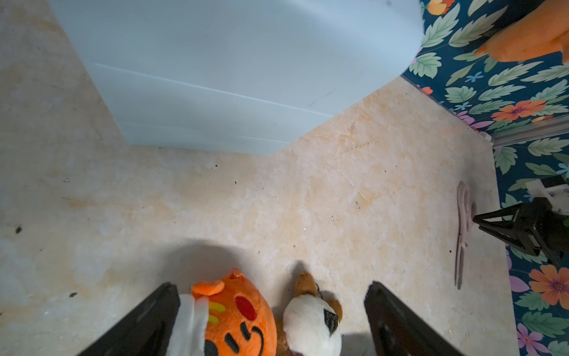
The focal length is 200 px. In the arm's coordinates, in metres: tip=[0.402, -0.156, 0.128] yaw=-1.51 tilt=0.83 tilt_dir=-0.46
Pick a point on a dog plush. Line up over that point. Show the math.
Dog plush: at (309, 335)
Spot straight below the gripper: (220, 260)
Gap right in the image: about 0.076 m
Gap up in the image: about -0.063 m
Image right, in the arm's axes = (cos(yaw), sin(yaw)) = (cos(-1.51), sin(-1.51)) = (0.061, -0.998)
Image up, in the arm's axes = (-sin(yaw), cos(yaw)) = (0.998, 0.061)
Move = gap right * image right + gap up * image up = 0.076 * (0.061, -0.998) + (-0.063) * (0.998, 0.061) = (-0.058, -0.080) m
Goal = tip + move = (0.402, -0.156) + (-0.058, -0.080) = (0.344, -0.236) m
Distance to move = sqrt((-0.058)^2 + (-0.080)^2) = 0.099 m
Lined up before moving (within 0.02 m)? 0.099 >= 0.02, so no
